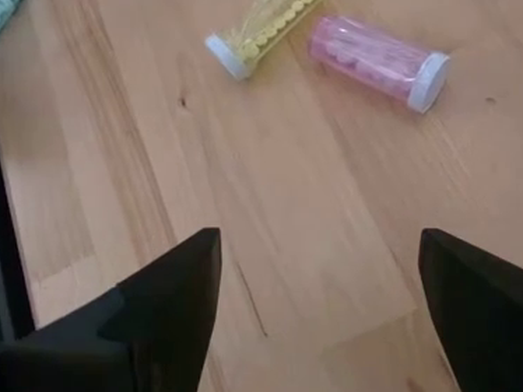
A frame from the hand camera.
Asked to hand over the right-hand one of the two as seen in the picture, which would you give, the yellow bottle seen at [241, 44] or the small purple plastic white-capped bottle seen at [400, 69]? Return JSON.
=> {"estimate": "the small purple plastic white-capped bottle"}
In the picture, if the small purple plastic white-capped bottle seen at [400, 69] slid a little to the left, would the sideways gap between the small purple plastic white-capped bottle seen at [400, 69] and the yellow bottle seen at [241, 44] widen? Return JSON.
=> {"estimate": "no"}
